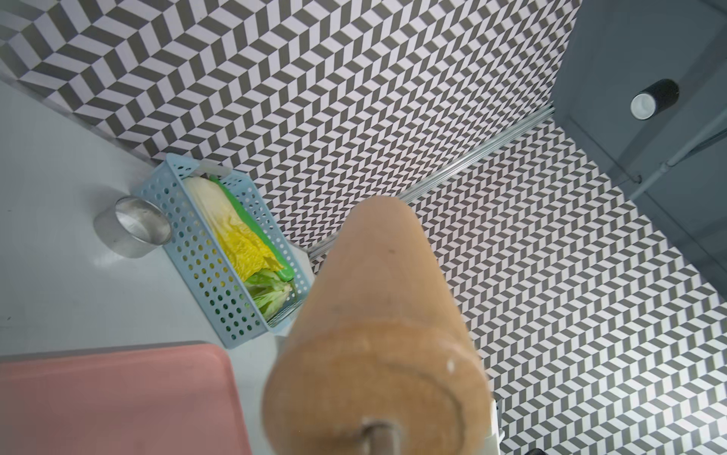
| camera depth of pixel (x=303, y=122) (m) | 0.526 |
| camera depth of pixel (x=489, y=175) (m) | 0.847 |
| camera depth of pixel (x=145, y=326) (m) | 0.337 |
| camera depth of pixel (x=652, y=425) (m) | 0.597 |
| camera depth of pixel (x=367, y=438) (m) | 0.065 |
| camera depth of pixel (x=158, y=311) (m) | 0.361 |
